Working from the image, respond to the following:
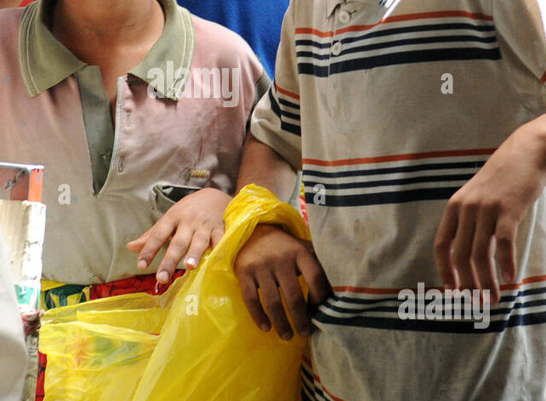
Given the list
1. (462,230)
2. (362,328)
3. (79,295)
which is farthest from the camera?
(79,295)

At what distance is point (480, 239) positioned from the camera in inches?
39.7

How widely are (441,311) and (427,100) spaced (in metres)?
0.23

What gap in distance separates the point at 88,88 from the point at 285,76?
280 mm

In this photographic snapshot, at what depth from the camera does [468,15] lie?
1.12 m

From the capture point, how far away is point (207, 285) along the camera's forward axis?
50.4 inches

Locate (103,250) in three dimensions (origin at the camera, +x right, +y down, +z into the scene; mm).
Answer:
(-230, 68, 1407)

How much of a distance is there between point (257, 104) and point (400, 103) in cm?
31

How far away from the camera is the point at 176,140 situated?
141 centimetres

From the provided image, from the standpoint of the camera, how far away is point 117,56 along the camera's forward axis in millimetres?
1430

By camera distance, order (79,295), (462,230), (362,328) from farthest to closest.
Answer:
(79,295)
(362,328)
(462,230)

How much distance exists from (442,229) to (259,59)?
2.00ft

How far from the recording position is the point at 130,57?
4.68 feet

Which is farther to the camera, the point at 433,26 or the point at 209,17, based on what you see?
the point at 209,17

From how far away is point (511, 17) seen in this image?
1089 millimetres

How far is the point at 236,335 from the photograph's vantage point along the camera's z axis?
127 centimetres

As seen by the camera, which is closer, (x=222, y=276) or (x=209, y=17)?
(x=222, y=276)

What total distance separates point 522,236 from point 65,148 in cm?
61

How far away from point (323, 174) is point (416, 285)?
17 centimetres

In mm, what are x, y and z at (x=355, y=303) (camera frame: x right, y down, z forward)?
(93, 117, 1209)

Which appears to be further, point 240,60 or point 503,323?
point 240,60

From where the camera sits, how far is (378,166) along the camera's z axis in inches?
46.1

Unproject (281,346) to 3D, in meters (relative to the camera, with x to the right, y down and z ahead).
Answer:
(0.01, 0.18, 1.30)
